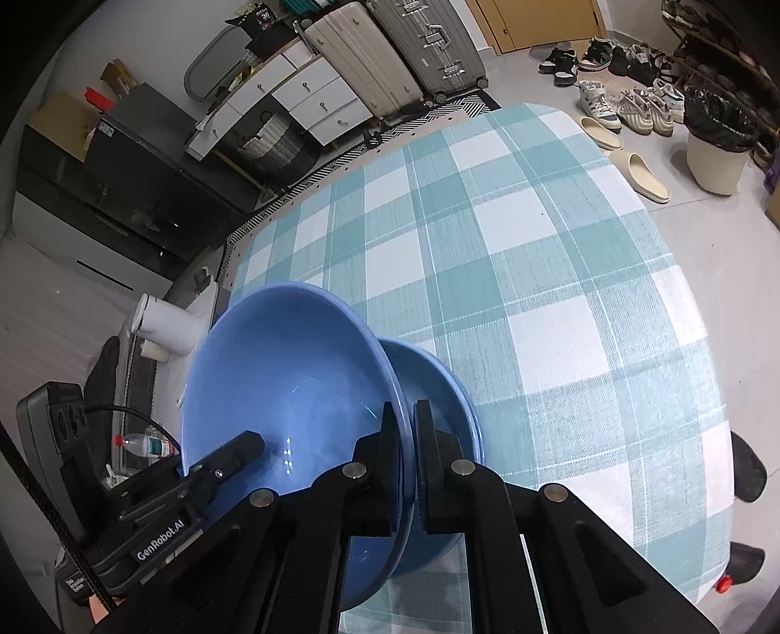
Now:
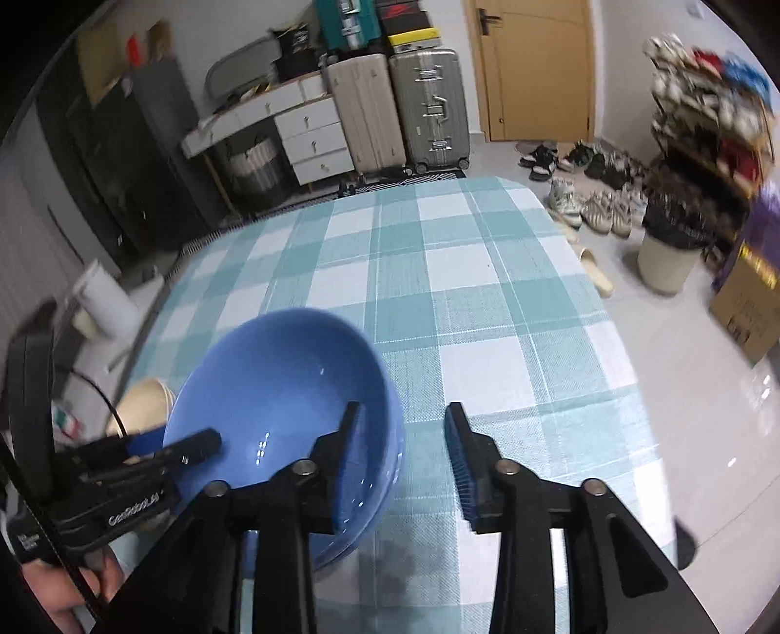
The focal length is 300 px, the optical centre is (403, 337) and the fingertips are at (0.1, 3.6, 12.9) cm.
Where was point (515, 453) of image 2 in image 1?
[590, 424]
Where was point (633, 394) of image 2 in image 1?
[703, 349]
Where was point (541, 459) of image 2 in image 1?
[617, 428]
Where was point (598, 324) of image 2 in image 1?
[665, 270]
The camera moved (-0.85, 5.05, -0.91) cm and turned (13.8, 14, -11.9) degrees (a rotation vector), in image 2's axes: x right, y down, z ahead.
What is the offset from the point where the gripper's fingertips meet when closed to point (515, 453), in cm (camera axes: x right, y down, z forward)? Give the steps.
Match in image 1: (590, 424)
Lens distortion: too large to triangulate
Depth ≈ 20.8 cm
Right of the camera ≈ 8.6 cm
Down from the camera ≈ 8.9 cm
Offset = (right, down, depth) - fingertips = (8.6, 8.9, 20.8) - (0.1, 3.6, 12.9) = (8.5, 5.3, 7.9) cm
Between the fingers? no
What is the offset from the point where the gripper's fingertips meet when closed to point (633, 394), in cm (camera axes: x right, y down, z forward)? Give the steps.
Match in image 1: (703, 349)
Lens distortion: too large to triangulate
Depth ≈ 20.8 cm
Right of the camera ≈ 20.8 cm
Down from the camera ≈ 5.1 cm
Offset = (right, down, depth) - fingertips = (20.8, 5.1, 20.8) - (0.1, 3.6, 12.9) = (20.7, 1.5, 7.9) cm
Between the fingers? no
